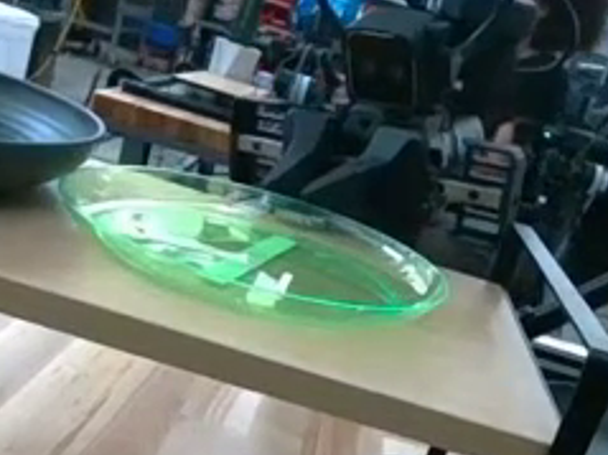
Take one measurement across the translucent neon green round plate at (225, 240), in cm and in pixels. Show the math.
Actual span ≈ 15.5 cm
Edge pixels: (63, 195), (437, 302)
Span in pixels = sqrt((437 - 63)^2 + (302 - 195)^2) = 389 px
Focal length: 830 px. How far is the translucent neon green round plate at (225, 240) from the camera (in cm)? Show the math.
Depth = focal length * actual span / span in pixels = 830 * 15.5 / 389 = 33.1 cm
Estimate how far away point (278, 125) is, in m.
0.510
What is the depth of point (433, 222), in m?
0.471
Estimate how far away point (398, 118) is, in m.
0.481
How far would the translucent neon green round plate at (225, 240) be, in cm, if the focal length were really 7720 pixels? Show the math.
Depth = focal length * actual span / span in pixels = 7720 * 15.5 / 389 = 307.6 cm
